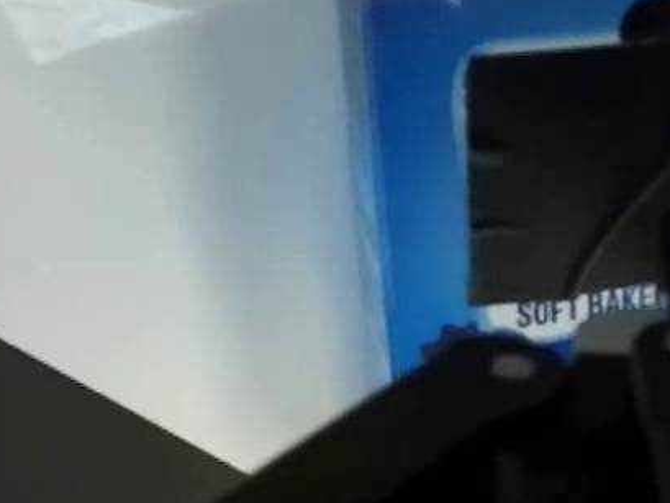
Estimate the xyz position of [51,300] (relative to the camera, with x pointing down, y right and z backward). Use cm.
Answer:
(0.9, -5.5, -24.9)

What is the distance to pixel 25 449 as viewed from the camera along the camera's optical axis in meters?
0.26

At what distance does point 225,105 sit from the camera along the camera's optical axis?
9.26 inches

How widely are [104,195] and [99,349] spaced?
0.03 m

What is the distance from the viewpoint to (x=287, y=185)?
0.803 ft

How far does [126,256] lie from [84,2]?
0.05 m

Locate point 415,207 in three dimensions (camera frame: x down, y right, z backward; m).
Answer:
(-0.008, 0.014, -0.205)

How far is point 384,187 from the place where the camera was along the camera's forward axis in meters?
0.20

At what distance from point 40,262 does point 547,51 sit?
11.1 cm

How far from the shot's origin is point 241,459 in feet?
0.89

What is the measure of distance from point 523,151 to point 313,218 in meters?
0.06

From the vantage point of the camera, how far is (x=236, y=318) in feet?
0.84

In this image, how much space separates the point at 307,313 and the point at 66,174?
5.7 centimetres

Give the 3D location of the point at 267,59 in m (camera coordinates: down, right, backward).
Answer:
(-0.037, -0.013, -0.232)

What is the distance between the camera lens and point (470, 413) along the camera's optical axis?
0.371 feet

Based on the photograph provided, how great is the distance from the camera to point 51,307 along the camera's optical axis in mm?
249

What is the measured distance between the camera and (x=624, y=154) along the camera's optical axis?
20.3cm

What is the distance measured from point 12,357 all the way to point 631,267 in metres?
0.12
